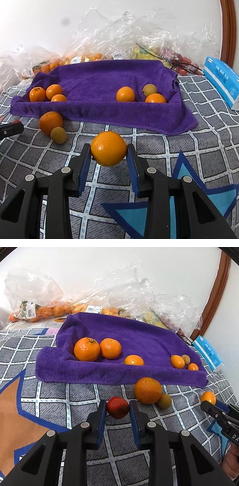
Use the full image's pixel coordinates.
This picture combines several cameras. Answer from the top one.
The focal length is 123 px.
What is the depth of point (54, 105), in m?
0.195
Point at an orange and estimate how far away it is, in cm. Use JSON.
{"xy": [108, 148], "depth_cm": 10.0}
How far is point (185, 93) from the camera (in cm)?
21.8
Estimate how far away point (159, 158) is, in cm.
13.2
